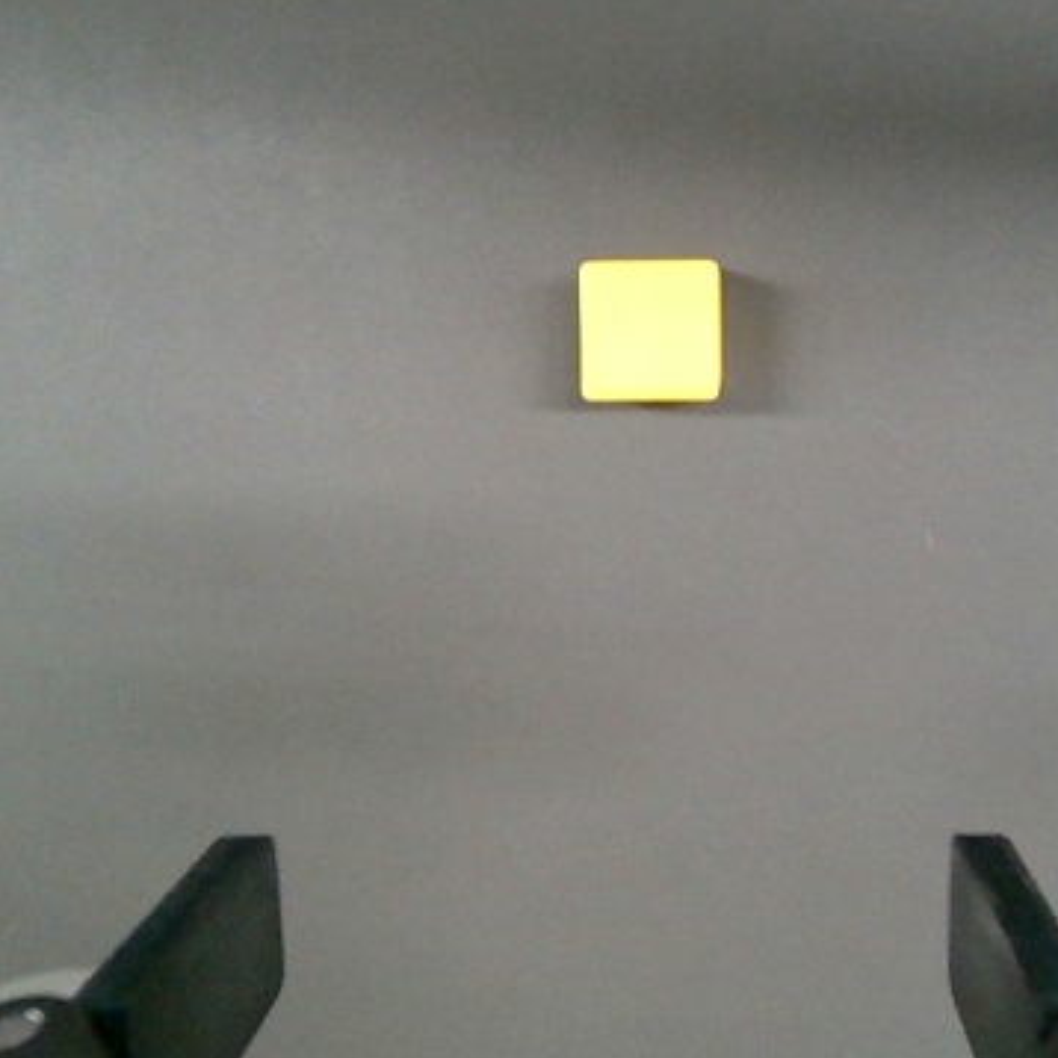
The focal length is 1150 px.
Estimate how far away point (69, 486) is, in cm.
48.3
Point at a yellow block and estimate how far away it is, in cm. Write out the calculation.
Pixel: (648, 311)
Opposite edges: (651, 261), (651, 403)
Size in the image = 403 - 261 = 142 px
Real size ≈ 5.1 cm
Distance = focal length · real size / size in the image = 1150 · 5.1 / 142 = 41.3 cm
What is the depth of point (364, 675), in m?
0.488
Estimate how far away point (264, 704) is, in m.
0.492
